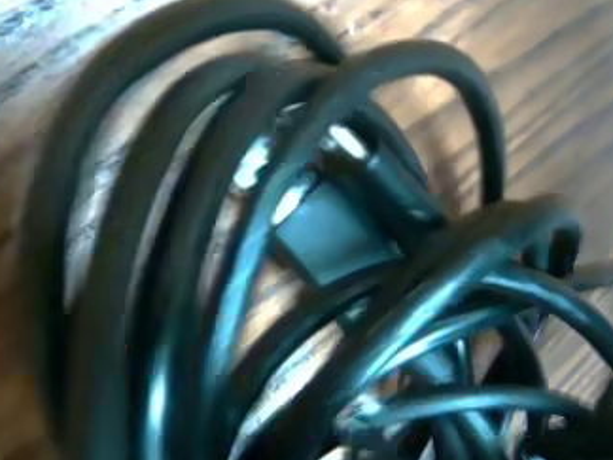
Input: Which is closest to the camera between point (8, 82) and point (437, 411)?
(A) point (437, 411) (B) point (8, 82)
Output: B
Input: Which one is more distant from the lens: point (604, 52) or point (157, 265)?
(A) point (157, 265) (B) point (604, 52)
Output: B
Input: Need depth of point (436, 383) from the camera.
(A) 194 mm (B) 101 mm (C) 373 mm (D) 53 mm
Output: B
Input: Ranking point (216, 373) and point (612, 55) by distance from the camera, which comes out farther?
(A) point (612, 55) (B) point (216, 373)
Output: A
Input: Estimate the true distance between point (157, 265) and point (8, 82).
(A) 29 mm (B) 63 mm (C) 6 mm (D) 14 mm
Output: A
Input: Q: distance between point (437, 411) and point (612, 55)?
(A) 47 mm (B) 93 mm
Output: B
